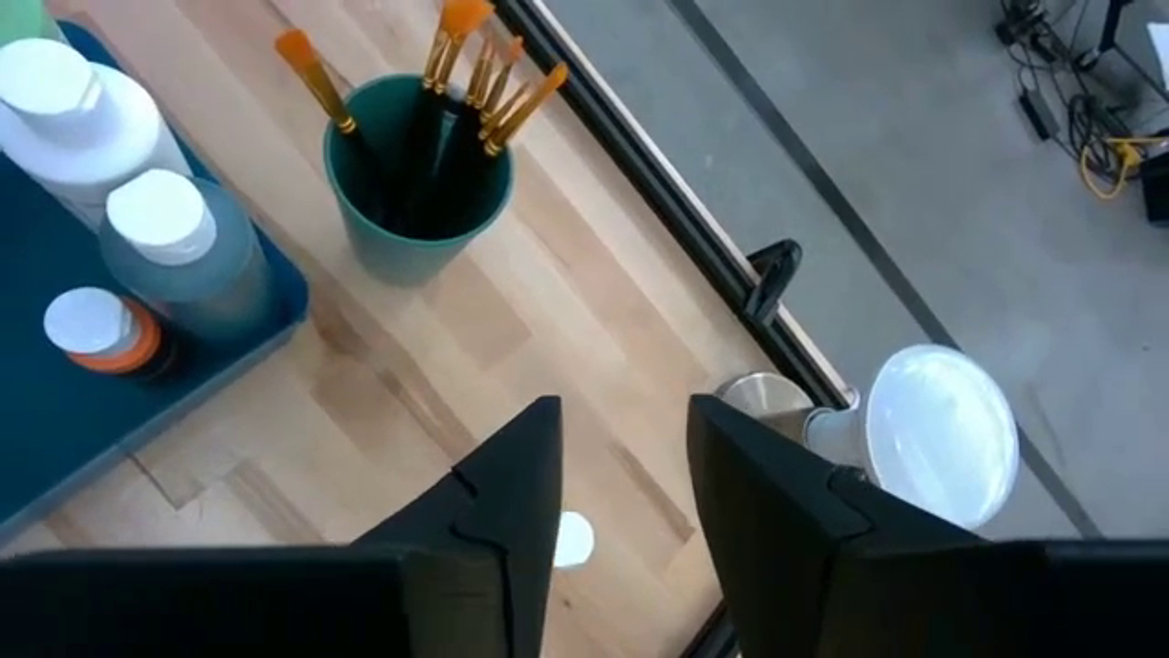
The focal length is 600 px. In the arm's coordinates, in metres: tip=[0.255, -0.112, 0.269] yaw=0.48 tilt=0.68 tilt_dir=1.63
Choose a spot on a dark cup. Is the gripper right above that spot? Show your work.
Dark cup: at (404, 245)
Going straight down, the gripper lands at: (457, 462)
Error right in the image ≈ -0.043 m
Error up in the image ≈ 0.092 m
Image right, in the arm's axes = (cos(yaw), sin(yaw)) = (cos(0.48), sin(0.48)) = (0.887, 0.462)
Image up, in the arm's axes = (-sin(yaw), cos(yaw)) = (-0.462, 0.887)
Move = error right · image right + error up · image up = -0.043 · (0.887, 0.462) + 0.092 · (-0.462, 0.887) = (-0.081, 0.062) m
Goal = tip + move = (0.255, -0.112) + (-0.081, 0.062) = (0.174, -0.050) m
Length of the move = √((-0.081)² + 0.062²) = 0.102 m
Lined up (within 0.02 m)? 0.102 ≥ 0.02, so no
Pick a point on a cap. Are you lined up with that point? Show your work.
Cap: at (156, 209)
Going straight down, the gripper lands at: (457, 462)
Error right in the image ≈ -0.123 m
Error up in the image ≈ 0.076 m
Image right, in the arm's axes = (cos(yaw), sin(yaw)) = (cos(0.48), sin(0.48)) = (0.887, 0.462)
Image up, in the arm's axes = (-sin(yaw), cos(yaw)) = (-0.462, 0.887)
Move = error right · image right + error up · image up = -0.123 · (0.887, 0.462) + 0.076 · (-0.462, 0.887) = (-0.144, 0.011) m
Goal = tip + move = (0.255, -0.112) + (-0.144, 0.011) = (0.111, -0.101) m
Length of the move = √((-0.144)² + 0.011²) = 0.144 m
Lined up (within 0.02 m)? 0.144 ≥ 0.02, so no
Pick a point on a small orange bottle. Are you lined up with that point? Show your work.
Small orange bottle: at (103, 328)
Going straight down, the gripper lands at: (457, 462)
Error right in the image ≈ -0.155 m
Error up in the image ≈ 0.048 m
Image right, in the arm's axes = (cos(yaw), sin(yaw)) = (cos(0.48), sin(0.48)) = (0.887, 0.462)
Image up, in the arm's axes = (-sin(yaw), cos(yaw)) = (-0.462, 0.887)
Move = error right · image right + error up · image up = -0.155 · (0.887, 0.462) + 0.048 · (-0.462, 0.887) = (-0.160, -0.029) m
Goal = tip + move = (0.255, -0.112) + (-0.160, -0.029) = (0.095, -0.141) m
Length of the move = √((-0.160)² + (-0.029)²) = 0.163 m
Lined up (within 0.02 m)? 0.163 ≥ 0.02, so no
